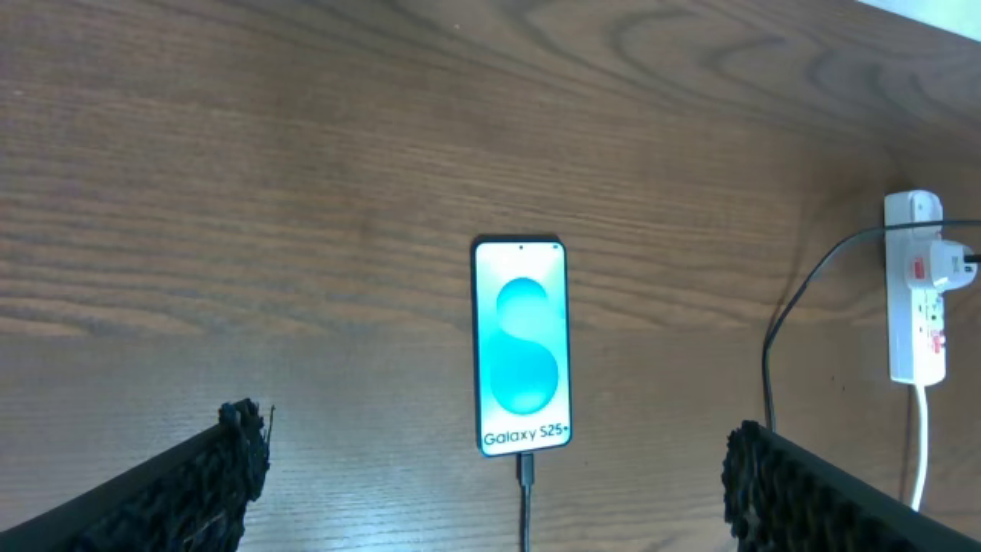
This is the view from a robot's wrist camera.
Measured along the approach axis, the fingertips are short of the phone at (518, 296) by 257 mm.
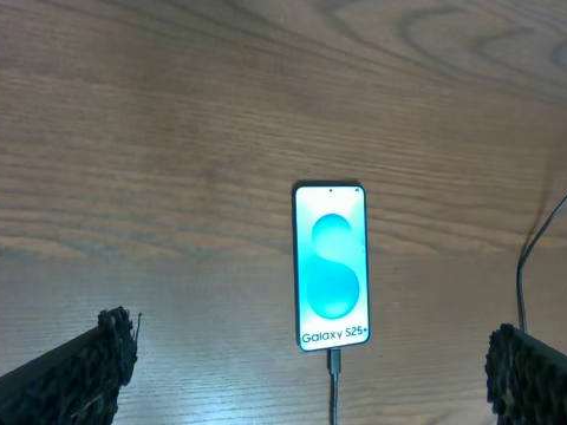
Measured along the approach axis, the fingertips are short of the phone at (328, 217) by 261 mm.
